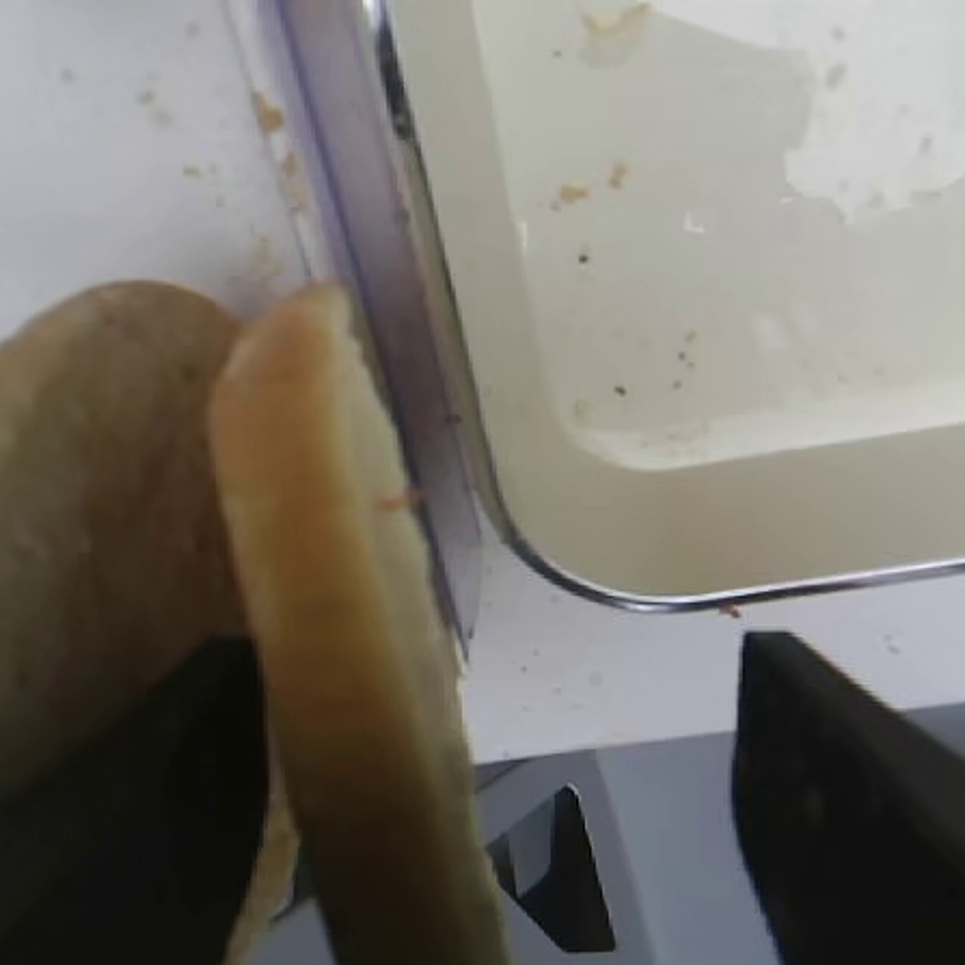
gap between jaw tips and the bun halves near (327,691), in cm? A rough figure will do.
4 cm
